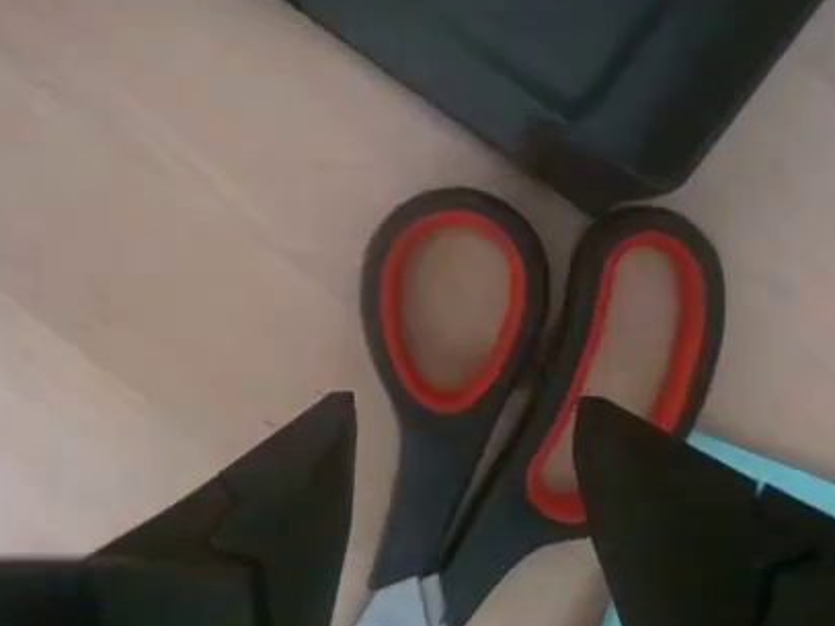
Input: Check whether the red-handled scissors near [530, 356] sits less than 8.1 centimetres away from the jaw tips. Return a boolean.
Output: true
